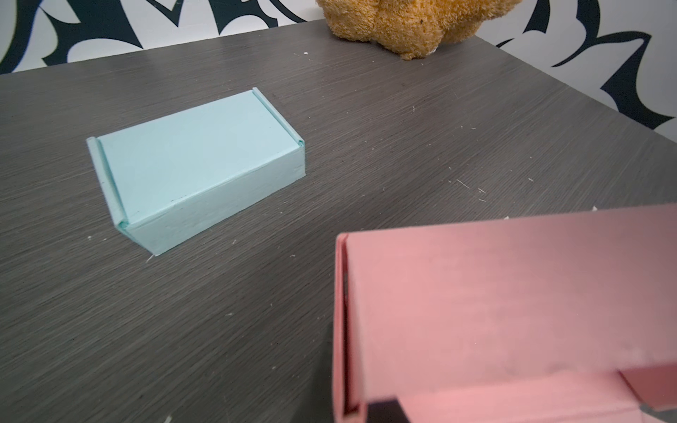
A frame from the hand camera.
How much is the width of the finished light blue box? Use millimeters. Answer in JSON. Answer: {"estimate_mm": 111}
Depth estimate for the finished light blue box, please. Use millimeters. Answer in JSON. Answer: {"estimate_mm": 203}
